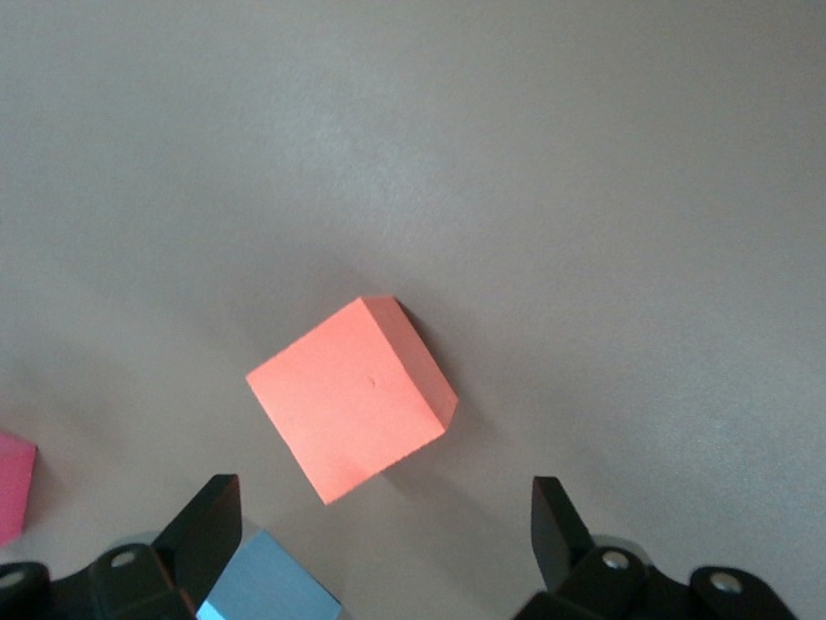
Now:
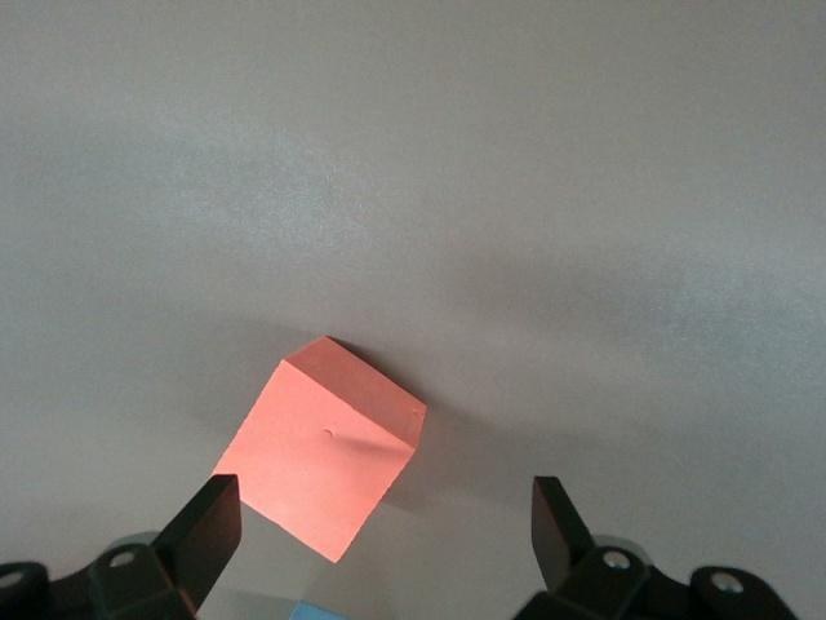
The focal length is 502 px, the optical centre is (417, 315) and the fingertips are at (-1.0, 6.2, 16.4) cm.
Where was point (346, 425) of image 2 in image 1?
[391, 382]
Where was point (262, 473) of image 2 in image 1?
[295, 393]
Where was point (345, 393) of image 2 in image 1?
[400, 353]
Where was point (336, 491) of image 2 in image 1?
[355, 438]
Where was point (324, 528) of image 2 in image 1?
[328, 467]
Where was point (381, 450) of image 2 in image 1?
[413, 418]
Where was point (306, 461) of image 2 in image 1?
[340, 399]
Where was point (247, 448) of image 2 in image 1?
[290, 365]
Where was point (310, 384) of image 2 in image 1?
[374, 330]
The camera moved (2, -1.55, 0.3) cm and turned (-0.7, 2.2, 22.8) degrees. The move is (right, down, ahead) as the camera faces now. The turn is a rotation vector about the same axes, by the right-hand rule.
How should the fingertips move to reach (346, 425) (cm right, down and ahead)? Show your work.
Same point in image 1: (391, 382)
Lens distortion: small
Corrected for the turn = (391, 382) rotated by (0.7, -2.2, -22.8) degrees = (399, 385)
Disparity in x = 399 - 346 = 53 px
Pixels from centre = 399 - 417 = -18 px
Depth = (focal length * move right - pixels from centre * move ahead) / disparity = (502 * 2 - (-18) * 0.3) / 53 = (1004 - (-5.4)) / 53 = 1009.4 / 53 = 19.0 cm
Right of the camera = (x - centre x) * depth / focal length = (346 - 417) * 19.0 / 502 = -2.7 cm
Down from the camera = (y - centre y) * depth / focal length = (425 - 315) * 19.0 / 502 = 4.2 cm
Offset = (right, down, depth) - fingertips = (-2.7, 4.2, 19.0) - (-1.0, 6.2, 16.4) = (-1.7, -2.0, 2.6) cm
Would the fingertips close on that exact spot? no
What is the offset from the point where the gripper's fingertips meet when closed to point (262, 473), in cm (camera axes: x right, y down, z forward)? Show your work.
Same point in image 1: (295, 393)
Lens distortion: small
Corrected for the turn = (295, 393) rotated by (0.7, -2.2, -22.8) degrees = (314, 433)
Disparity in x = 314 - 262 = 52 px
Pixels from centre = 314 - 417 = -103 px
Depth = (focal length * move right - pixels from centre * move ahead) / disparity = (502 * 2 - (-103) * 0.3) / 52 = (1004 - (-30.9)) / 52 = 1034.9 / 52 = 19.9 cm
Right of the camera = (x - centre x) * depth / focal length = (262 - 417) * 19.9 / 502 = -6.1 cm
Down from the camera = (y - centre y) * depth / focal length = (473 - 315) * 19.9 / 502 = 6.3 cm
Offset = (right, down, depth) - fingertips = (-6.1, 6.3, 19.9) - (-1.0, 6.2, 16.4) = (-5.1, 0.1, 3.5) cm
Would the fingertips close on that exact spot? no
